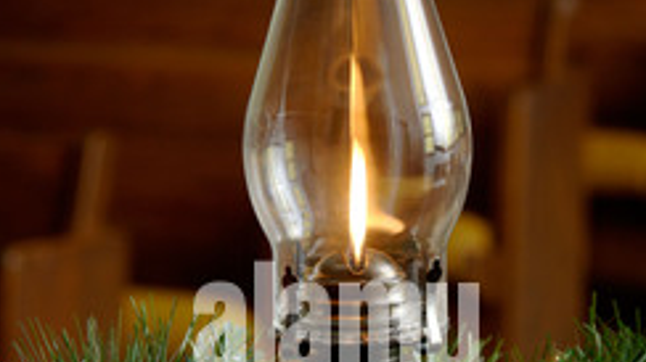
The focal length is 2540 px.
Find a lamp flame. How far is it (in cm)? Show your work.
Location: (356, 167)
Opposite edges: (353, 56), (358, 270)
Size in the image = sqrt((358 - 353)^2 + (270 - 56)^2) = 214 px
Physical size ≈ 9.4 cm
Depth = focal length * physical size / size in the image = 2540 * 9.4 / 214 = 111.6 cm
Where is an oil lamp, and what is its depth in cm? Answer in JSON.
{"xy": [356, 125], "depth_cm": 111.1}
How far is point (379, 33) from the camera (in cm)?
110.6
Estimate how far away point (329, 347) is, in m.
1.065
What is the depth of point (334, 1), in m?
1.104
